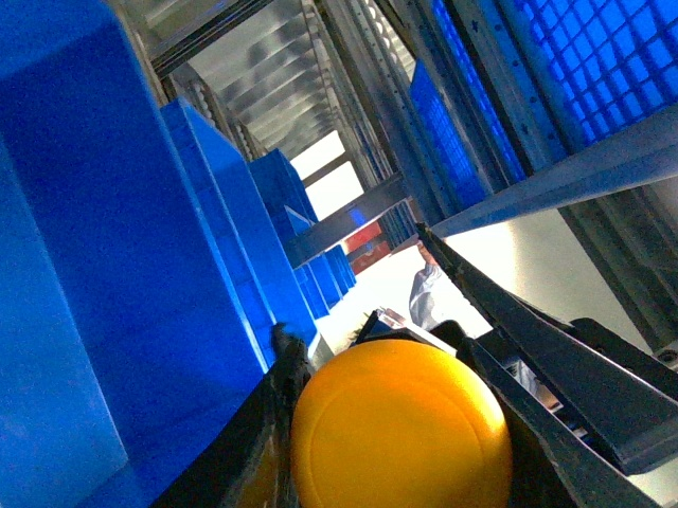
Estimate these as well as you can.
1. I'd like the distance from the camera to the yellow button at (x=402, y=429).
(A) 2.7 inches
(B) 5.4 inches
A
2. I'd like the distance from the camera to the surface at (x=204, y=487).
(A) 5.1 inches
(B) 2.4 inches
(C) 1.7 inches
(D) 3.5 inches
B
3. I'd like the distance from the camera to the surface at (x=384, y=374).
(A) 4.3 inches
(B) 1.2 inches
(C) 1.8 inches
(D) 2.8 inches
D
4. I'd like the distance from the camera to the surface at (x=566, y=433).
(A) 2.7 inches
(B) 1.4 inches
A
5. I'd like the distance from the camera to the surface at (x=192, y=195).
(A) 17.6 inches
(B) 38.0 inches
A
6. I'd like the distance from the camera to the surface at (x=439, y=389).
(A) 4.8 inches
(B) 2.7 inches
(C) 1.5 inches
B
